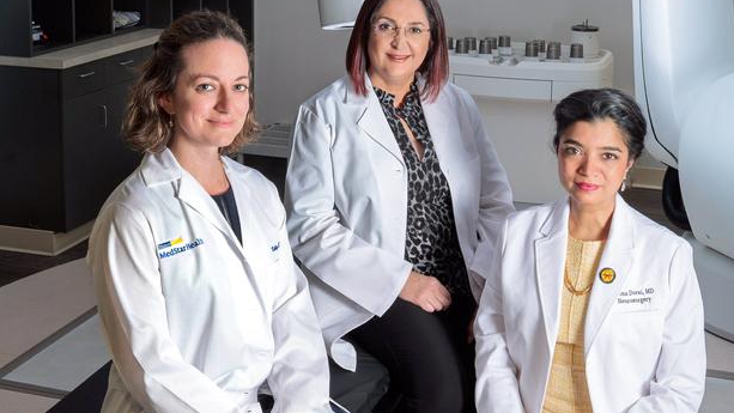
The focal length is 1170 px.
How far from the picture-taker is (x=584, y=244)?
2.23 m

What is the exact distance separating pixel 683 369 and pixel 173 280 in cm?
94

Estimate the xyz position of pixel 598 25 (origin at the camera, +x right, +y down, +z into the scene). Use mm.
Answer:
(1134, -887, 5694)

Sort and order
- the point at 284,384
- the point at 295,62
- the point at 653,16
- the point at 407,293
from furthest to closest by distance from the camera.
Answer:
1. the point at 295,62
2. the point at 653,16
3. the point at 407,293
4. the point at 284,384

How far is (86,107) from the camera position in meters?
4.74

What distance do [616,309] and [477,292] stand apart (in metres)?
0.44

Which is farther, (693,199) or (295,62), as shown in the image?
(295,62)

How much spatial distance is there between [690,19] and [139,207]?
8.46ft

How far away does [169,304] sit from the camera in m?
1.94

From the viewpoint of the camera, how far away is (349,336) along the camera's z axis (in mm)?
2505

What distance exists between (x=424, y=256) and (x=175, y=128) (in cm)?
72

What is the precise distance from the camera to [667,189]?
435cm

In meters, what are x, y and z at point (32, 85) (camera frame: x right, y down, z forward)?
(-1.30, -0.47, 4.57)

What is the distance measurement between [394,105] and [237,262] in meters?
0.72

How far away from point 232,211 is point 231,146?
141 millimetres

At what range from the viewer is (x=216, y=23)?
2002 millimetres

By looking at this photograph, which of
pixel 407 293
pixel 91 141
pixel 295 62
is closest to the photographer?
pixel 407 293

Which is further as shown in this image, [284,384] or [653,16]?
[653,16]

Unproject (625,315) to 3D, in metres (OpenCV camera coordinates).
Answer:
(0.47, 0.20, 2.14)

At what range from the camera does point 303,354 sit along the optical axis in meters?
2.11

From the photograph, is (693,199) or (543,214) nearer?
(543,214)

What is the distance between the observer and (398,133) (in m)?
2.55

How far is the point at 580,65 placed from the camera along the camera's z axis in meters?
5.23
